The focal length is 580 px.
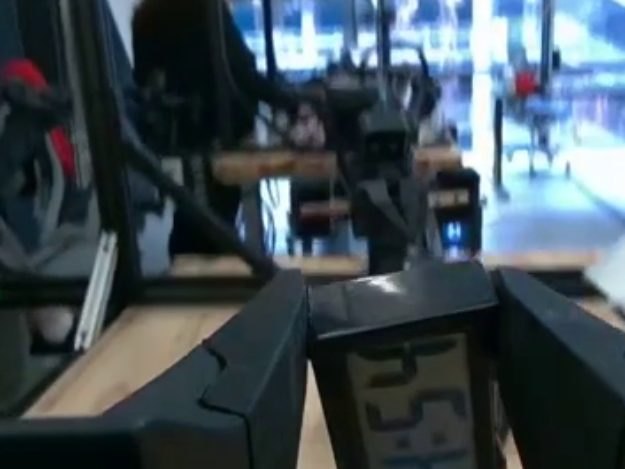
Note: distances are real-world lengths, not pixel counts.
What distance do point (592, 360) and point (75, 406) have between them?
2.044ft

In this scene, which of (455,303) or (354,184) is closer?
(455,303)

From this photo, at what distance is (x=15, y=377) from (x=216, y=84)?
103.7 cm

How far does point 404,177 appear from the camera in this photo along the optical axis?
547mm

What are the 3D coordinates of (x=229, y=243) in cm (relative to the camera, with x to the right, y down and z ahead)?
(-11.0, 1.1, 78.8)

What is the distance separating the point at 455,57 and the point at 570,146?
3.565ft

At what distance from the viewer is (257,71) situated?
6.380ft

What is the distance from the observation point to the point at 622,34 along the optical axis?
12.893 ft

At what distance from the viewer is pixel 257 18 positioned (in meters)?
3.89

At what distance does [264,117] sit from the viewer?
2.00m

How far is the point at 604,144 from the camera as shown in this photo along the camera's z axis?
13.473 feet

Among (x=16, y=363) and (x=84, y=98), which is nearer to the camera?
(x=84, y=98)

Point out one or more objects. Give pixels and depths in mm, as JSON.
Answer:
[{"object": "digital clock", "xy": [409, 390], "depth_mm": 98}]

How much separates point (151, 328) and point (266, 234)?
3.541ft

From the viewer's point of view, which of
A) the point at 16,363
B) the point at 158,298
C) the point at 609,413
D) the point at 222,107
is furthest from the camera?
the point at 222,107

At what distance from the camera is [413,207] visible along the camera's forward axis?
0.52 m

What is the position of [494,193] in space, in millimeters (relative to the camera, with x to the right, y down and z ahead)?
(1228, -276, 3788)

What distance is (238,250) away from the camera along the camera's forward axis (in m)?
0.79
